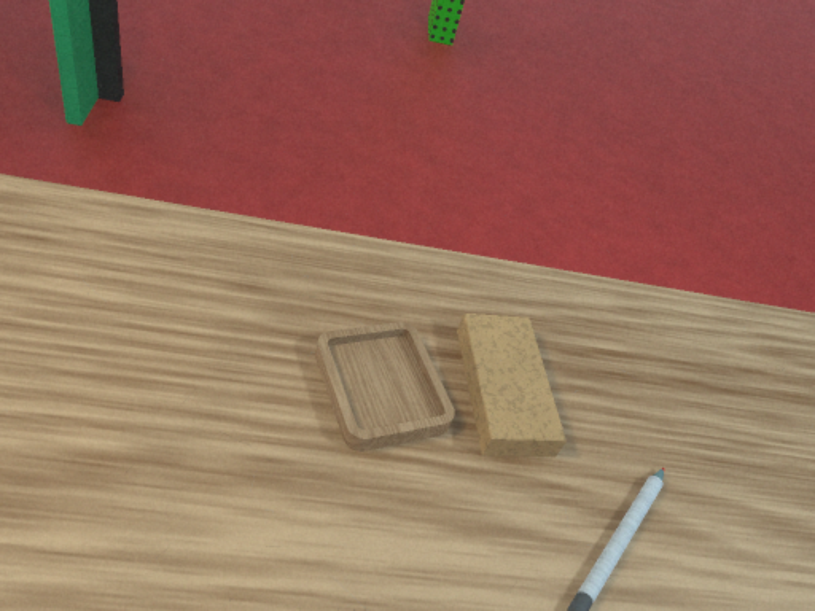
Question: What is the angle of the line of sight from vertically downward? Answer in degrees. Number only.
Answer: 45

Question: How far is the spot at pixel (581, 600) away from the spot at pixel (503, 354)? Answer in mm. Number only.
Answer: 166

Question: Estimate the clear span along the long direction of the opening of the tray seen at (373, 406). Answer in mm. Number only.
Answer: 74

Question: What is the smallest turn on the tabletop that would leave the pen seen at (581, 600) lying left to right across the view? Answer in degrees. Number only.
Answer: 52

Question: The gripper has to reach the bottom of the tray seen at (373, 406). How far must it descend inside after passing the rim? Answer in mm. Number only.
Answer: 8

